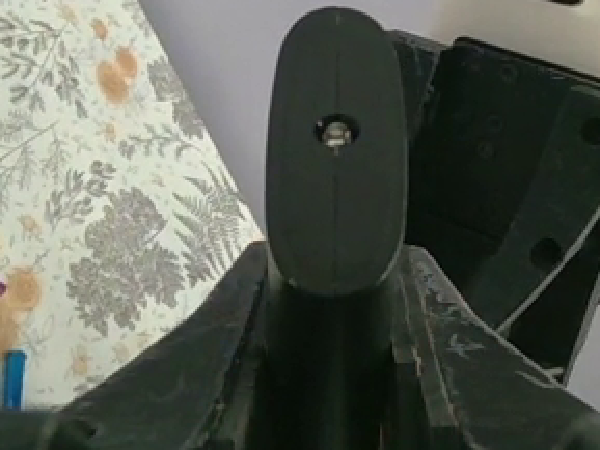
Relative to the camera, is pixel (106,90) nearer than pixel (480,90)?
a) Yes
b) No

b

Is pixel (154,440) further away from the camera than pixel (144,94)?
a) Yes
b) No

b

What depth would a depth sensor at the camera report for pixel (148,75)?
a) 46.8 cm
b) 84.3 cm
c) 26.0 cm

b

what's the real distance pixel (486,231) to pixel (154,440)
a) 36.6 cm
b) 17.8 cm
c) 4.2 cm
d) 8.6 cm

b

